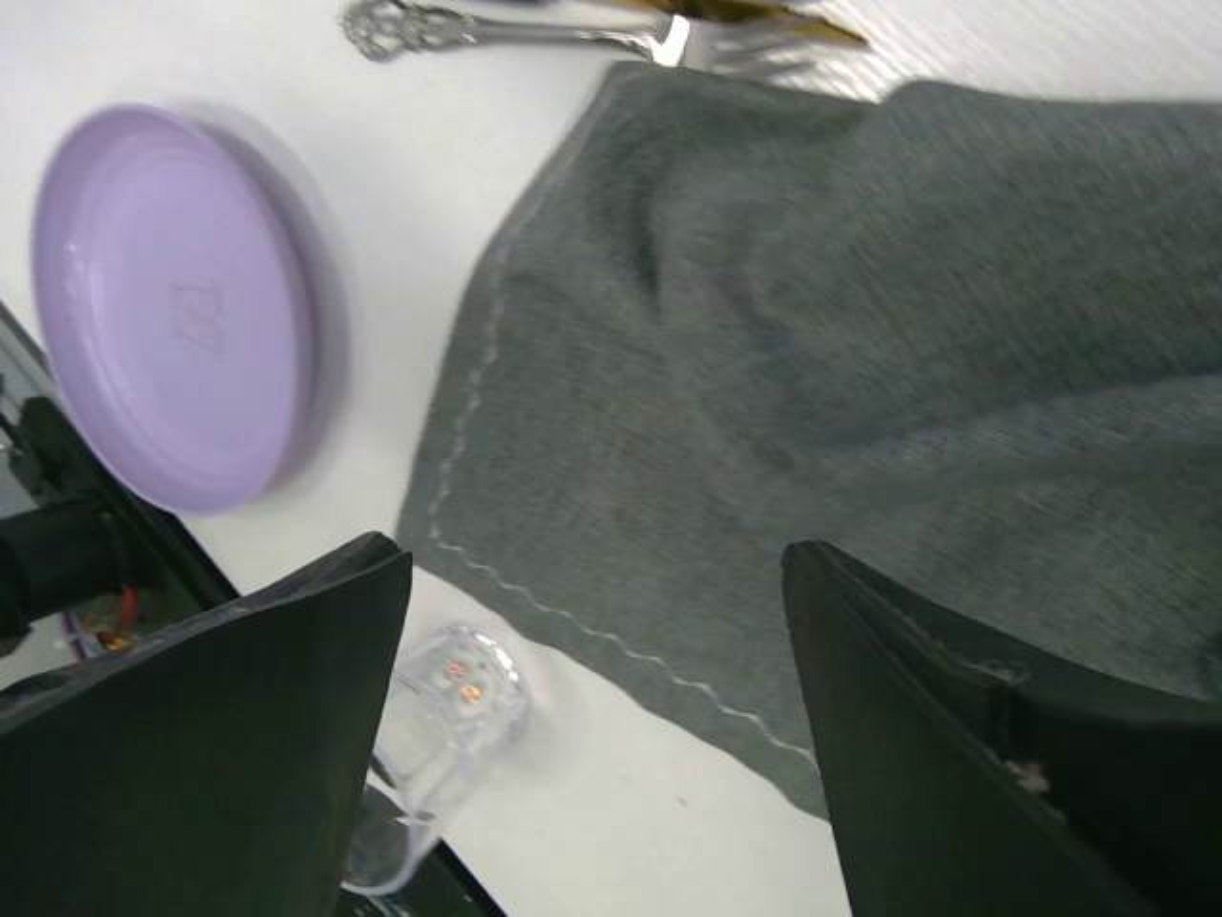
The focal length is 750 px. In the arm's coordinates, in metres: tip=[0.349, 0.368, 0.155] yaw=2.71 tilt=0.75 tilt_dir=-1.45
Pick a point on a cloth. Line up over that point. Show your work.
Cloth: pixel (909, 329)
Going straight down, the gripper lands at: (725, 452)
Offset right in the picture: about 0.046 m
Offset up in the picture: about 0.037 m
Picture right, in the arm's axes = (cos(yaw), sin(yaw)) = (cos(2.71), sin(2.71)) = (-0.908, 0.418)
Picture up, in the arm's axes = (-sin(yaw), cos(yaw)) = (-0.418, -0.908)
Move = offset right * picture right + offset up * picture up = 0.046 * (-0.908, 0.418) + 0.037 * (-0.418, -0.908) = (-0.057, -0.014) m
Target = tip + move = (0.349, 0.368) + (-0.057, -0.014) = (0.292, 0.354) m
Length of the move = sqrt((-0.057)^2 + (-0.014)^2) = 0.059 m
Lined up before moving (within 0.02 m)? 0.059 >= 0.02, so no
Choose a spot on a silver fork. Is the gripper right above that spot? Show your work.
Silver fork: pixel (384, 29)
Going straight down, the gripper lands at: (725, 452)
Offset right in the picture: about -0.161 m
Offset up in the picture: about 0.145 m
Picture right, in the arm's axes = (cos(yaw), sin(yaw)) = (cos(2.71), sin(2.71)) = (-0.908, 0.418)
Picture up, in the arm's axes = (-sin(yaw), cos(yaw)) = (-0.418, -0.908)
Move = offset right * picture right + offset up * picture up = -0.161 * (-0.908, 0.418) + 0.145 * (-0.418, -0.908) = (0.086, -0.199) m
Target = tip + move = (0.349, 0.368) + (0.086, -0.199) = (0.435, 0.169) m
Length of the move = sqrt(0.086^2 + (-0.199)^2) = 0.217 m
Lined up (within 0.02 m)? 0.217 >= 0.02, so no
